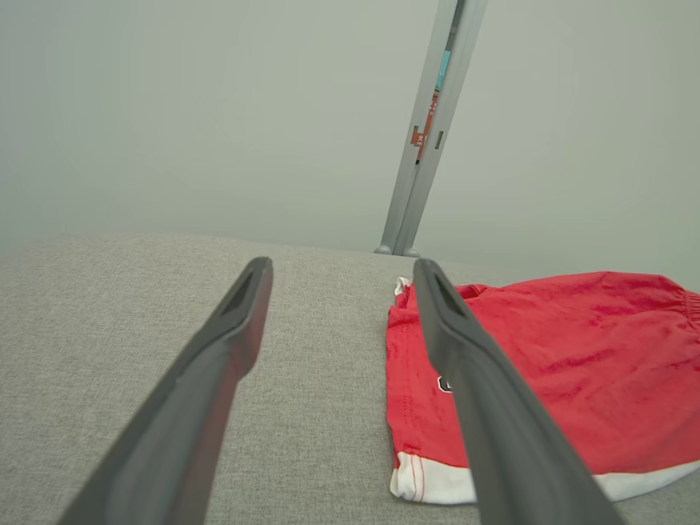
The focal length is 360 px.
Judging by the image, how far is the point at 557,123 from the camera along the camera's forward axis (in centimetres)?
70.3

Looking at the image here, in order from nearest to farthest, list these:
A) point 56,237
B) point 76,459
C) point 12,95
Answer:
1. point 76,459
2. point 56,237
3. point 12,95

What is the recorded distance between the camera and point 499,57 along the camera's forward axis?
63.3cm

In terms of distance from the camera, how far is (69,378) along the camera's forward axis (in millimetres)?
223

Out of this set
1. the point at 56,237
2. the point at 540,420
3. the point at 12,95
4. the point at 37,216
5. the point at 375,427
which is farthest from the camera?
the point at 37,216

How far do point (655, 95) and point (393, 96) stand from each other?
0.528 m

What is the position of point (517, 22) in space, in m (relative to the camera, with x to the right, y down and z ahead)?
(0.293, -0.419, 0.609)

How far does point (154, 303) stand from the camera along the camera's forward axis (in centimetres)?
29.8

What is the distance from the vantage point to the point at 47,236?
391mm

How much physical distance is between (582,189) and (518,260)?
0.200 meters

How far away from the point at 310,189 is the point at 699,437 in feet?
2.053

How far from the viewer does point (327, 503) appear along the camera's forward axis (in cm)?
19.2

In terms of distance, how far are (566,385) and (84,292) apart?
406 millimetres

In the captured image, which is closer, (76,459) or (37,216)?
(76,459)

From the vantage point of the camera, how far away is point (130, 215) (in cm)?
69.6

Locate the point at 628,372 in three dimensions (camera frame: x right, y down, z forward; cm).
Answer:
(22.1, 8.7, 29.0)

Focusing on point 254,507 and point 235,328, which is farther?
point 254,507

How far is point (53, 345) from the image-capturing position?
0.243m

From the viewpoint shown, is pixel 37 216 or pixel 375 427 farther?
pixel 37 216

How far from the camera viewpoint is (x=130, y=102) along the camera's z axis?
59.7cm

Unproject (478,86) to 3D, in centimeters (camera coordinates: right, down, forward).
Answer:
(23.8, -32.7, 65.3)

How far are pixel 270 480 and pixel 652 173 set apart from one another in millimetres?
963

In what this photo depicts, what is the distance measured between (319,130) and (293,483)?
0.594m
